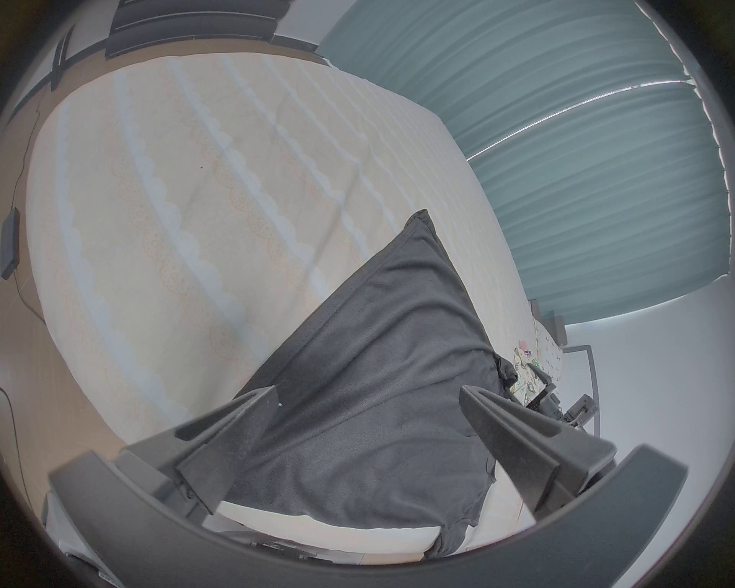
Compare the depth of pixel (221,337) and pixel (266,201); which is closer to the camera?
pixel (221,337)
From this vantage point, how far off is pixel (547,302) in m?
1.462
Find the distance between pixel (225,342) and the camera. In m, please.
0.117
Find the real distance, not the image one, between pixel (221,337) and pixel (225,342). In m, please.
0.005
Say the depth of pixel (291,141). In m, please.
0.187
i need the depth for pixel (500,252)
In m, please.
0.798
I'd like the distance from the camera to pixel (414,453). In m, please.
0.198
